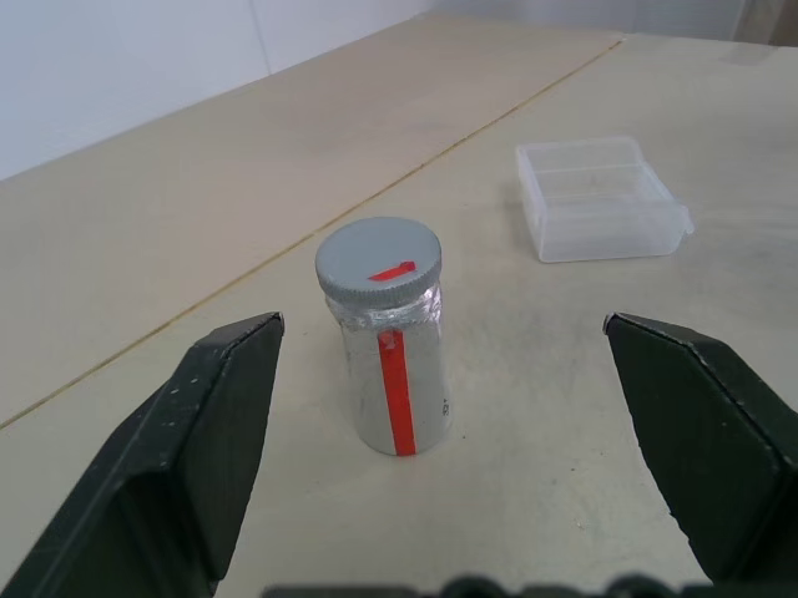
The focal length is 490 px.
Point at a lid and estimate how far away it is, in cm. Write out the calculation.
Position in the image: (378, 262)
Opposite edges: (316, 262), (440, 262)
Apparent size = 440 - 316 = 124 px
Real size ≈ 4.8 cm
Distance = focal length · real size / apparent size = 490 · 4.8 / 124 = 19.0 cm
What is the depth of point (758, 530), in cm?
6.2
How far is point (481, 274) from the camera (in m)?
0.335
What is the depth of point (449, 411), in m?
0.243
